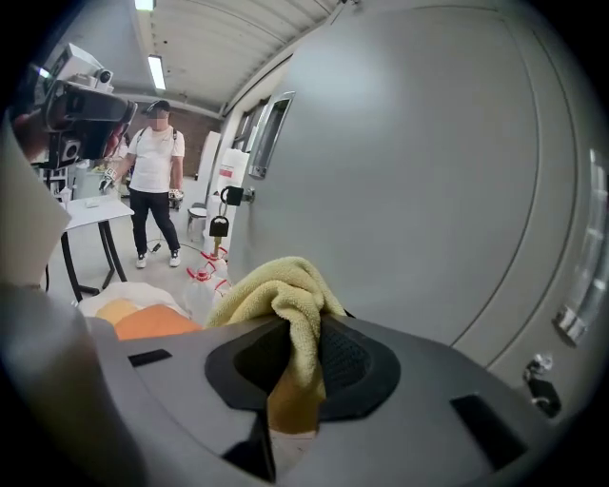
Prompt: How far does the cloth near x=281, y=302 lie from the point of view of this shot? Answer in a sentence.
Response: From the viewpoint of this photo, the cloth near x=281, y=302 is 8.9 centimetres away.

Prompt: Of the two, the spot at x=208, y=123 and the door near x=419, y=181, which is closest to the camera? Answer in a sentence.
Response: Between the spot at x=208, y=123 and the door near x=419, y=181, the one closer to the camera is the door near x=419, y=181.

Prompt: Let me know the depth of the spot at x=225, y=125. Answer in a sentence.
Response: In camera coordinates, the spot at x=225, y=125 has a depth of 263.4 centimetres.

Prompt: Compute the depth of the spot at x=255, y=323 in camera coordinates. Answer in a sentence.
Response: The spot at x=255, y=323 appears at a camera distance of 8.0 centimetres.

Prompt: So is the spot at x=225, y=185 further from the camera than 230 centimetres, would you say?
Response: Nope.

